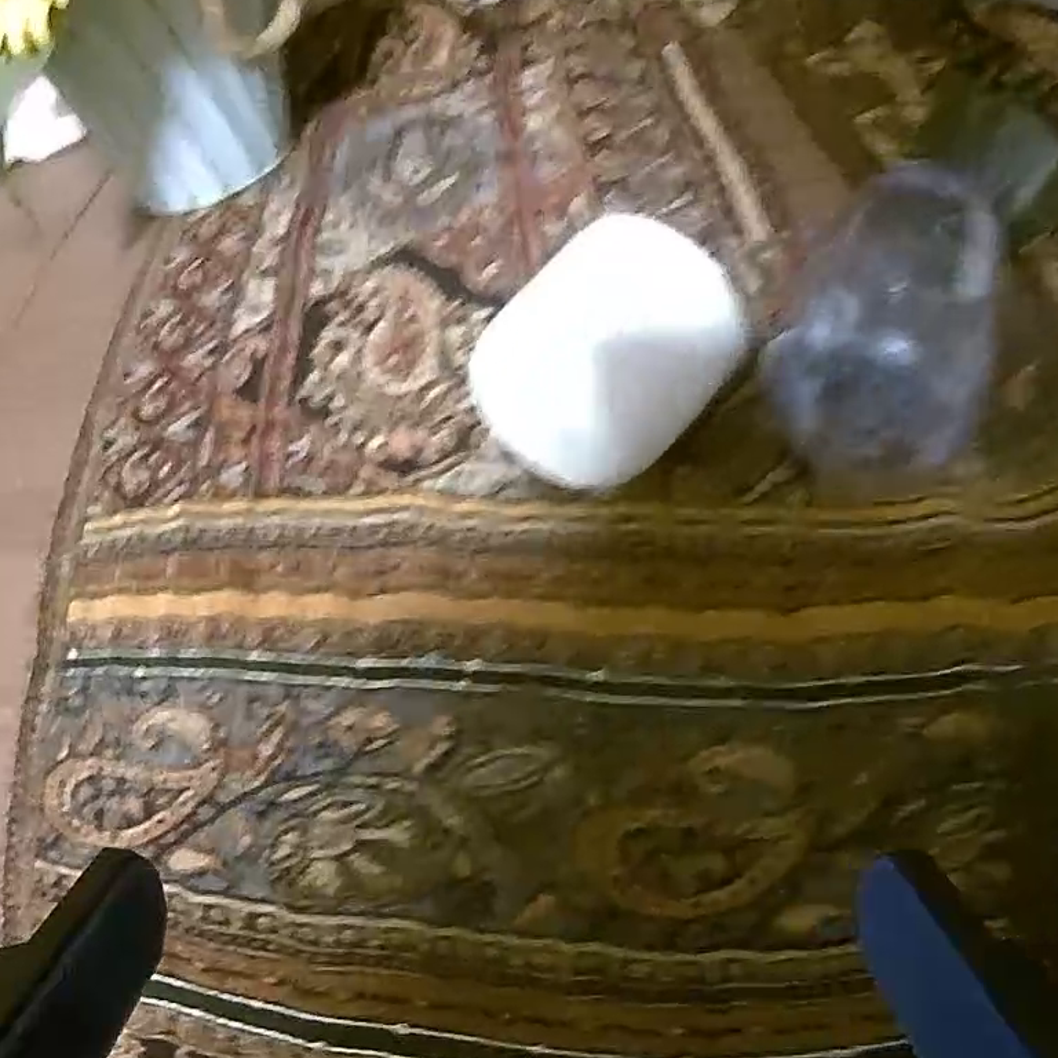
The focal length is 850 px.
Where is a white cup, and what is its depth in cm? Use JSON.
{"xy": [624, 335], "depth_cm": 23.2}
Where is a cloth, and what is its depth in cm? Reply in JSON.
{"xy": [517, 1050], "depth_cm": 19.6}
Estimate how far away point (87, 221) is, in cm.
42.0
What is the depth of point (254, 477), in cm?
29.6
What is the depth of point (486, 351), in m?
0.239
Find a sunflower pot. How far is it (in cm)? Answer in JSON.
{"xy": [179, 105], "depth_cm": 33.8}
